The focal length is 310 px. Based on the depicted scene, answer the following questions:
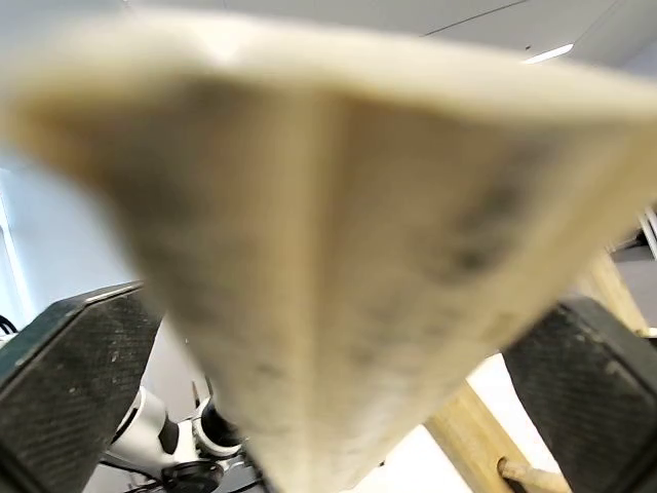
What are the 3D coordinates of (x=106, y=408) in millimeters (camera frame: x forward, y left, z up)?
(70, 49, -32)

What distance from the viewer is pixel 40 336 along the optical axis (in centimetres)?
6.0

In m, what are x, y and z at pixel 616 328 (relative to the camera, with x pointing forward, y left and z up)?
(0.063, -0.059, -0.012)

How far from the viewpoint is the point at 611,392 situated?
62 millimetres

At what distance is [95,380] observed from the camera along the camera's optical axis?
68 mm

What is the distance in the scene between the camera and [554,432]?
0.071m

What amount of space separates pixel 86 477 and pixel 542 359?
0.102 metres

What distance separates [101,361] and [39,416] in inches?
0.58

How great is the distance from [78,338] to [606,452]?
0.367ft

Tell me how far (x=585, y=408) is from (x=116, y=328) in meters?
0.107

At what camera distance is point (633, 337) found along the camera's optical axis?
0.198ft

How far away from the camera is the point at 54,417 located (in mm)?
60

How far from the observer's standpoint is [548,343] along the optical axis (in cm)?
6.9

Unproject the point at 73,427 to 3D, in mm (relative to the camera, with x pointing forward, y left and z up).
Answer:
(62, 50, -32)

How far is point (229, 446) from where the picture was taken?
31.6 centimetres

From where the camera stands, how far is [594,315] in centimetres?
6.4
